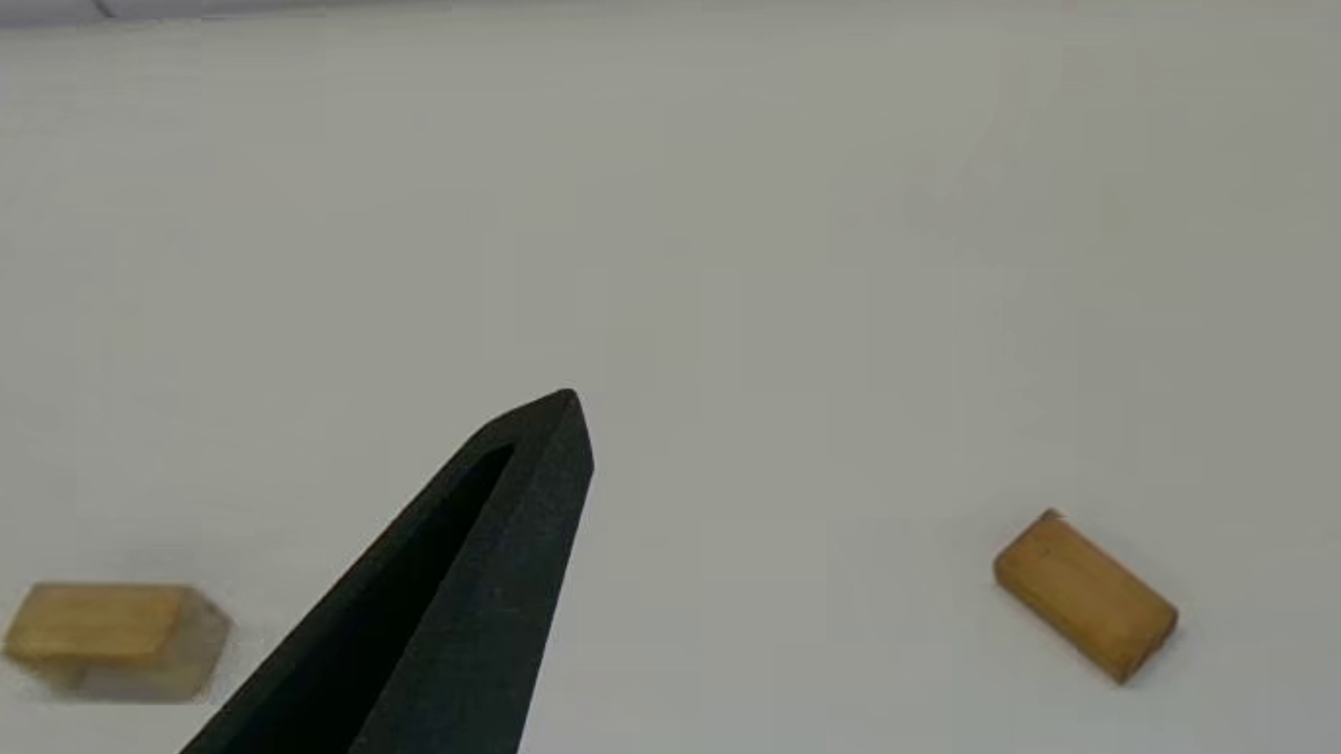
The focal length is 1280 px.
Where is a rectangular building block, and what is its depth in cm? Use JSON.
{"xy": [1087, 592], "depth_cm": 43.6}
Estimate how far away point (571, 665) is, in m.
0.440
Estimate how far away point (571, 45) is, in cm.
62.6
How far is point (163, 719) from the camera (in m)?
0.426
